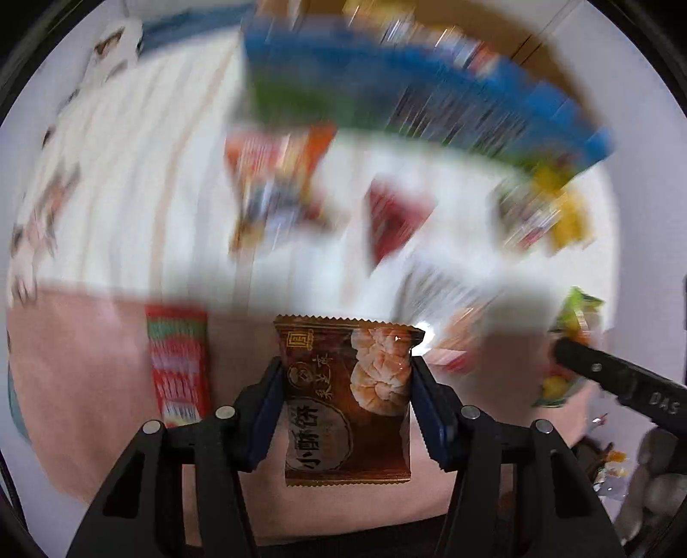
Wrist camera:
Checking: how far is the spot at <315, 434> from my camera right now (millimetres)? 93 millimetres.
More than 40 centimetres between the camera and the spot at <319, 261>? No.
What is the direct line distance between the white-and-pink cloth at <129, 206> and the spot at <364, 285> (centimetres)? 20.3 centimetres.
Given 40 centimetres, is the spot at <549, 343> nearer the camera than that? Yes.
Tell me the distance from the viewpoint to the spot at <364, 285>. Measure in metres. 0.183 metres.
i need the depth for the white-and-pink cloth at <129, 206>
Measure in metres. 0.153 metres.
